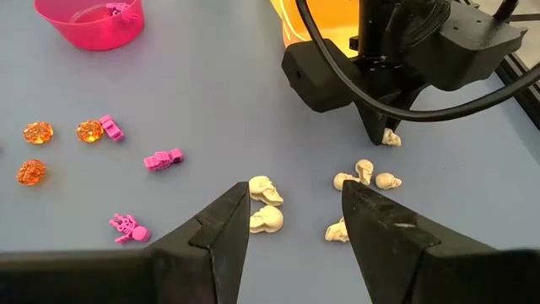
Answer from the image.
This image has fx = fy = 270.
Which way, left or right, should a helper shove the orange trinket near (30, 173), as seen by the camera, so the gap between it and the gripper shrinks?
Right.

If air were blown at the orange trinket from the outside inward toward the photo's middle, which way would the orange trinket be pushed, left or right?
Right.

